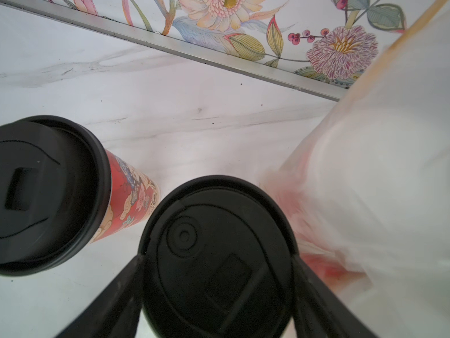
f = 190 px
### sideways move needed to align with the lid located at column 219, row 243? Reply in plain English.
For the fingers to line up with the lid located at column 219, row 243, the hand should shift 0.1 cm to the right.

### Find how much the lid located at column 219, row 243 is above or below the end effector axis, per the wrist camera. Reply in plain English.
Looking through the wrist camera, the vertical separation between the gripper's forward line and the lid located at column 219, row 243 is 1.3 cm up.

### Depth estimate for the lid located at column 219, row 243, please. Reply in plain English.
Measured from the camera, the lid located at column 219, row 243 is 9.1 cm away.

